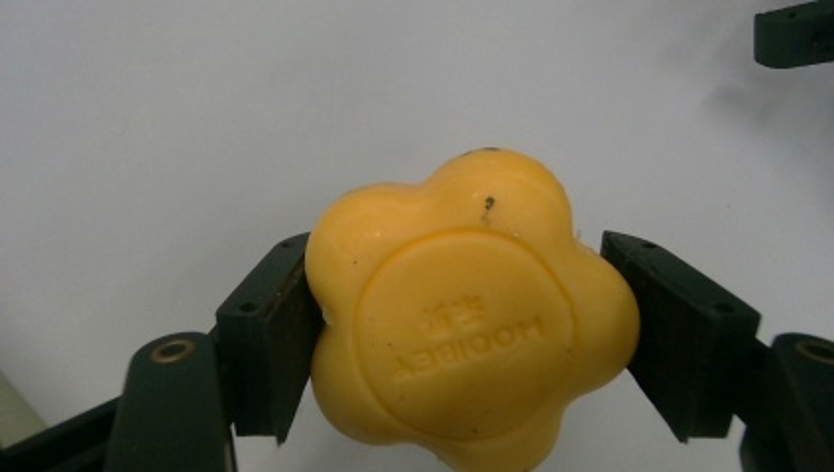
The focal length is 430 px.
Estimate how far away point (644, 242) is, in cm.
8.7
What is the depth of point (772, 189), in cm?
17.0
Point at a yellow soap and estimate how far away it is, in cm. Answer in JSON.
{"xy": [482, 317], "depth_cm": 6.9}
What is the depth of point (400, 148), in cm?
17.5
